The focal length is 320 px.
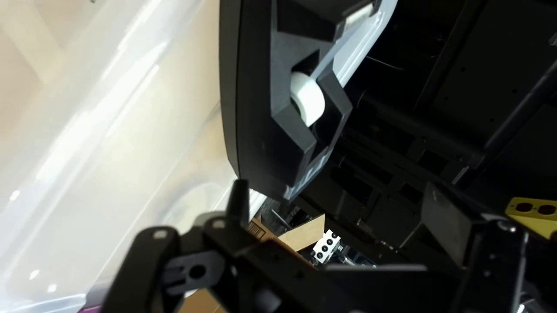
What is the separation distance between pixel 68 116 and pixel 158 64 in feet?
0.15

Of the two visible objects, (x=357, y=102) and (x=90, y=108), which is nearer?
(x=90, y=108)

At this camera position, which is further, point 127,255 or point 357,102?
point 357,102

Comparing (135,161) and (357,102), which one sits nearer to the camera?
(135,161)

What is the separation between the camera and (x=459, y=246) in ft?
0.43

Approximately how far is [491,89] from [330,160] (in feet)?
1.64

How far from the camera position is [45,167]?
0.456 ft

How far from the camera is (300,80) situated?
0.19m

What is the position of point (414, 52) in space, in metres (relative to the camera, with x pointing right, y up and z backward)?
(0.289, 0.222, -0.680)

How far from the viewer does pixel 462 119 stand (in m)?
0.68

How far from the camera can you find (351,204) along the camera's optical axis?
3.955 feet

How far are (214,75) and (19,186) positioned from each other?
11.5cm

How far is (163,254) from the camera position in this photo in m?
0.10

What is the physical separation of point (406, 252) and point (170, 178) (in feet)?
3.67

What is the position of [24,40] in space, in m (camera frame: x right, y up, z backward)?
(-0.192, 0.088, -0.241)

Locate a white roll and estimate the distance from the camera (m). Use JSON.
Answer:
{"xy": [307, 99], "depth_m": 0.195}

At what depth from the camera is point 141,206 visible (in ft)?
0.73

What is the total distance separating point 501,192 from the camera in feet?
2.44
